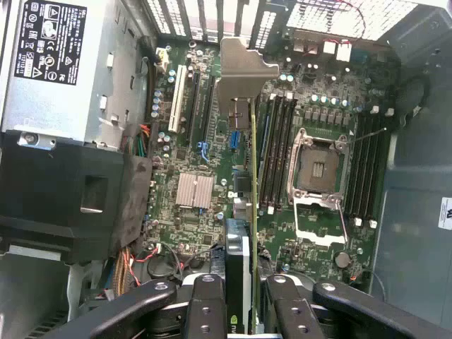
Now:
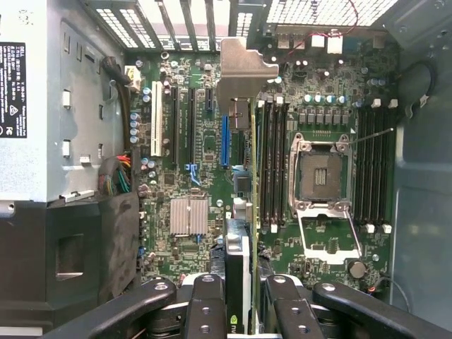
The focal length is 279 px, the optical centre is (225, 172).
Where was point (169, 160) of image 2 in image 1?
[184, 137]
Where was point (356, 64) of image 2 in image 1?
[360, 74]
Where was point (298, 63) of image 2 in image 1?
[309, 66]
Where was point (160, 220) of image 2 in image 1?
[168, 191]
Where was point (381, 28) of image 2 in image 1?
[386, 44]
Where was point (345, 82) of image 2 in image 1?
[349, 89]
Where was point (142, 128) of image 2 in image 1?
[163, 106]
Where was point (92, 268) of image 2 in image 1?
[110, 209]
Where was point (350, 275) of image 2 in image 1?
[335, 265]
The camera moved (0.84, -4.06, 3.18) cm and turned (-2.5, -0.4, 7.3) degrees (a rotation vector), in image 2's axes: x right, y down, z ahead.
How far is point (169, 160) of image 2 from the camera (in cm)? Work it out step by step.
Same point in image 1: (184, 137)
Lens distortion: small
With the camera's turn undone = (184, 137) rotated by (2.5, 0.4, -7.3) degrees = (181, 130)
Disparity in y = 130 - 160 = -30 px
Pixels from centre = 130 - 172 = -42 px
Depth = (focal length × move down - pixels from centre × move ahead) / disparity = (279 × (-4.06) - (-42) × 3.18) / (-30) = (-1132.74 - (-133.56)) / (-30) = -999.18 / (-30) = 33.3 cm
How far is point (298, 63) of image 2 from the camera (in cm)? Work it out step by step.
Same point in image 1: (309, 66)
Lens distortion: small
With the camera's turn undone = (309, 66) rotated by (2.5, 0.4, -7.3) degrees = (297, 41)
Disparity in y = 41 - 63 = -22 px
Pixels from centre = 41 - 172 = -131 px
Depth = (focal length × move down - pixels from centre × move ahead) / disparity = (279 × (-4.06) - (-131) × 3.18) / (-22) = (-1132.74 - (-416.58)) / (-22) = -716.16 / (-22) = 32.6 cm
